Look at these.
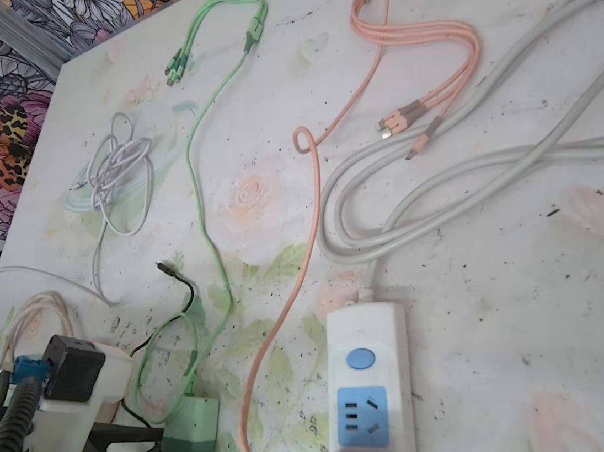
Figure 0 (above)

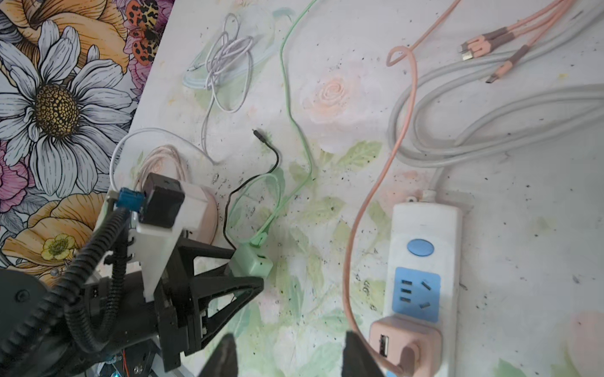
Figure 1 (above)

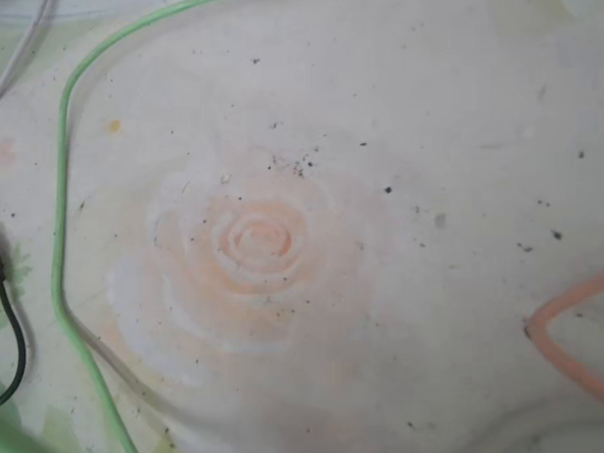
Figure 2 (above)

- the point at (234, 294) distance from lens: 162mm.
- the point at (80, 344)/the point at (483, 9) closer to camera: The point at (80, 344).
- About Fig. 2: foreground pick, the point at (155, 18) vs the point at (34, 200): The point at (34, 200).
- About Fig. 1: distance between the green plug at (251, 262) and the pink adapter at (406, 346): 160mm.
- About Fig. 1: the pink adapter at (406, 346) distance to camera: 179mm.
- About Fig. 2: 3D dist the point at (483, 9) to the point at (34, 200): 203mm.
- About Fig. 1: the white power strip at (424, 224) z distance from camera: 242mm.
